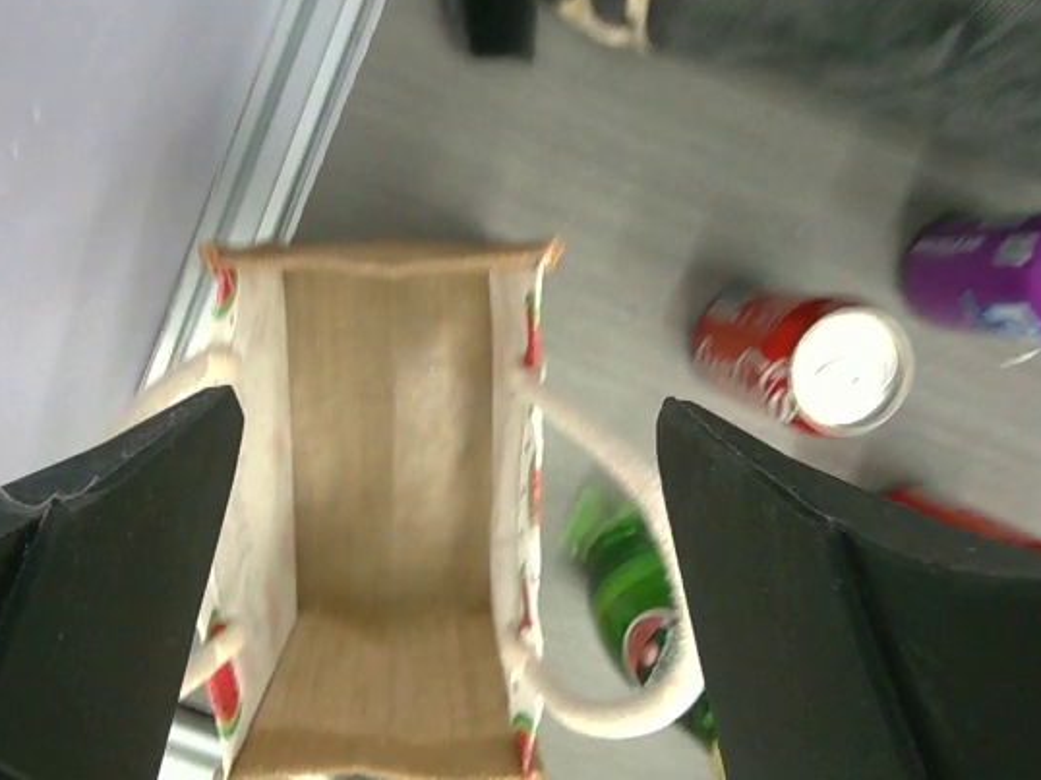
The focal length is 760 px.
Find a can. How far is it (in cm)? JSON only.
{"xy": [821, 362], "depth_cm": 32.8}
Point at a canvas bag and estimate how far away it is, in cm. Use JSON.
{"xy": [370, 624], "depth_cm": 42.3}
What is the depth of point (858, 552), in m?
0.077
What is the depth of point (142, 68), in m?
0.310
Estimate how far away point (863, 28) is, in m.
0.289
